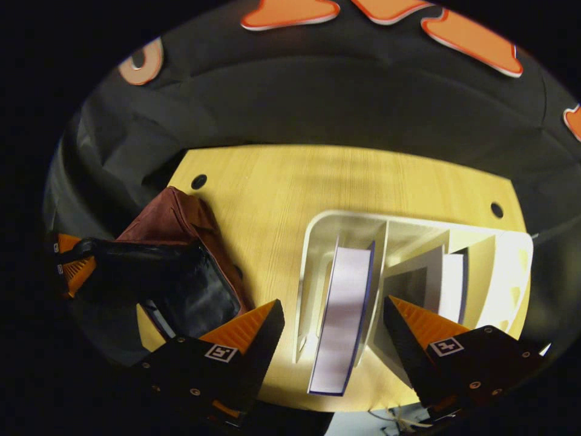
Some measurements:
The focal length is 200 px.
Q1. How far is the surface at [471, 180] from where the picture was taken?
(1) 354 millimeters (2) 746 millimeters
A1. 1

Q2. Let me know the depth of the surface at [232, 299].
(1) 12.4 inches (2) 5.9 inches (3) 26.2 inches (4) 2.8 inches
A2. 1

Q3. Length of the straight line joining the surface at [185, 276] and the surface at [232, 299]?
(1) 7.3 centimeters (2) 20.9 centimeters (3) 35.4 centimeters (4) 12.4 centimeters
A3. 4

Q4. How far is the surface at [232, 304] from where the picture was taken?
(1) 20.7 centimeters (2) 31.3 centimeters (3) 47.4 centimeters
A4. 2

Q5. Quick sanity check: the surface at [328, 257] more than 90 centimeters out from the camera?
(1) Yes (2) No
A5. 2

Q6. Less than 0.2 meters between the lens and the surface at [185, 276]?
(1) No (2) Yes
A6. 1

